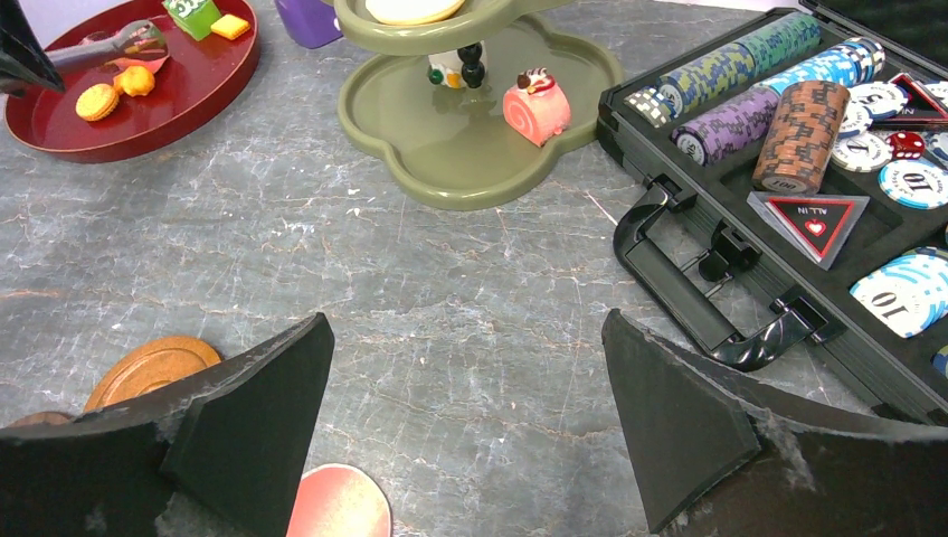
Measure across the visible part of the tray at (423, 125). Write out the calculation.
True size ≈ 25.2 cm
Edge pixels: (363, 150), (618, 81)
Apparent size = √((618 − 363)² + (150 − 81)²) = 264 px
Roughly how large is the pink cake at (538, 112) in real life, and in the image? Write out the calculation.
True size ≈ 5.6 cm
Edge pixels: (516, 81), (555, 134)
Apparent size = √((555 − 516)² + (134 − 81)²) = 66 px
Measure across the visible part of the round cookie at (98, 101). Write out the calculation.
True size ≈ 4.6 cm
Edge pixels: (79, 114), (114, 91)
Apparent size = √((114 − 79)² + (114 − 91)²) = 42 px
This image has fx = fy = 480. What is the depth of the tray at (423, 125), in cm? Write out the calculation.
Depth = focal length × true size / apparent size = 480 × 25.2 / 264 = 45.8 cm
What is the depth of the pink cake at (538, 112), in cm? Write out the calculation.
Depth = focal length × true size / apparent size = 480 × 5.6 / 66 = 40.7 cm
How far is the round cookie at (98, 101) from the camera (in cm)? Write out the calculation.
Depth = focal length × true size / apparent size = 480 × 4.6 / 42 = 52.6 cm
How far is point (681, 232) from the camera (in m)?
0.370
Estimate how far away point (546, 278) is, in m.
0.371
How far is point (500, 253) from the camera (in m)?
0.388
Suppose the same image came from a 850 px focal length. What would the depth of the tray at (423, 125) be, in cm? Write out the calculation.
Depth = focal length × true size / apparent size = 850 × 25.2 / 264 = 81.1 cm
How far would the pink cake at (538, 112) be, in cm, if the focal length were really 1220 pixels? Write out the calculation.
Depth = focal length × true size / apparent size = 1220 × 5.6 / 66 = 103.5 cm
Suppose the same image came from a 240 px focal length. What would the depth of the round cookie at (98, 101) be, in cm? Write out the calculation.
Depth = focal length × true size / apparent size = 240 × 4.6 / 42 = 26.3 cm
